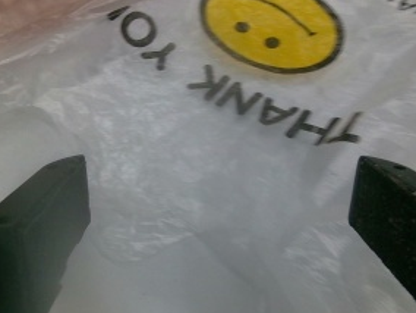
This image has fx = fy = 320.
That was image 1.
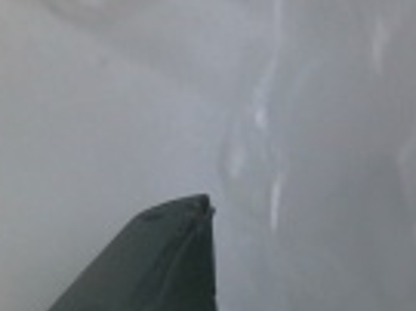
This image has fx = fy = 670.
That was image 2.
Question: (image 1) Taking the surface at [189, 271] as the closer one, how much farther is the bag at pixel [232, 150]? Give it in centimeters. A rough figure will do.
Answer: 4 centimetres

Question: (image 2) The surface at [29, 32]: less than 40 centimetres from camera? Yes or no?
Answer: Yes

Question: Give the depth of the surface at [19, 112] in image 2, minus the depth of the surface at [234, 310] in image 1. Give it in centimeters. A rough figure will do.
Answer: 4 centimetres

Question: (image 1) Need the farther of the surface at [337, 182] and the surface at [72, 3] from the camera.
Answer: The surface at [72, 3]

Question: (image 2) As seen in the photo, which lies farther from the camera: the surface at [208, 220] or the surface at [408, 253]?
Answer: The surface at [408, 253]

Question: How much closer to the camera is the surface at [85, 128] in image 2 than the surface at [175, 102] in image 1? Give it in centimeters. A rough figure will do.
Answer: 4 centimetres

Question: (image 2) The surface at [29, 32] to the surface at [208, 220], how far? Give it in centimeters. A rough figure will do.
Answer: 13 centimetres

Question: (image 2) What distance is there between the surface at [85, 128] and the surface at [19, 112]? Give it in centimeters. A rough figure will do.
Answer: 2 centimetres

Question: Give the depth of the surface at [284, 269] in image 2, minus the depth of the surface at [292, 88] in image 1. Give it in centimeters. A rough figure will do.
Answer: -8 centimetres

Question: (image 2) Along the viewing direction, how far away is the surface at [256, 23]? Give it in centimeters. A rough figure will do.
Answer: 18 centimetres

